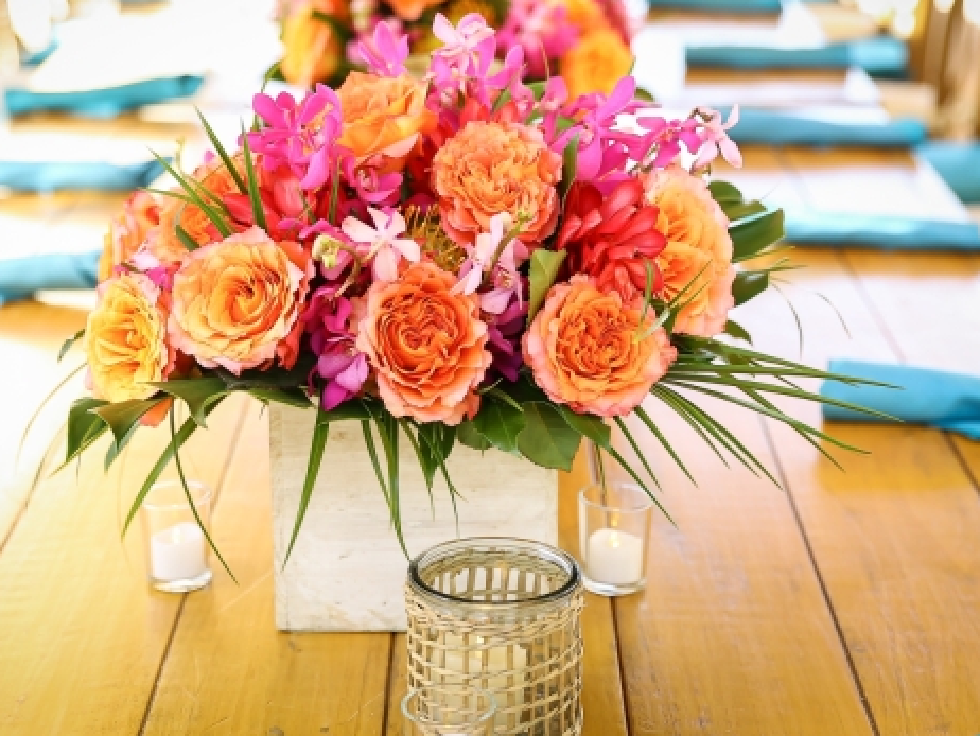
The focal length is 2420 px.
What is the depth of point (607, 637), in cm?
146.7
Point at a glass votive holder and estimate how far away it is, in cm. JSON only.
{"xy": [614, 537], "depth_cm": 151.4}
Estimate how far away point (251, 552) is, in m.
1.574
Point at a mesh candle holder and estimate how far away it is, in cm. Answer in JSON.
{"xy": [501, 637], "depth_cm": 130.3}
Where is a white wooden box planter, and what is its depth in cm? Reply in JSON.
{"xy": [361, 529], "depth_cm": 144.6}
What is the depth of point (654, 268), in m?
1.307
